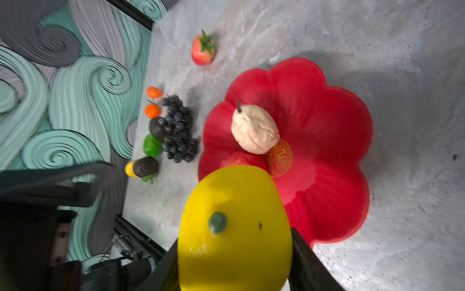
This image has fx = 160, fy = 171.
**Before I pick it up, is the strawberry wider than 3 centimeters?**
Yes

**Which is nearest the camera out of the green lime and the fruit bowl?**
The fruit bowl

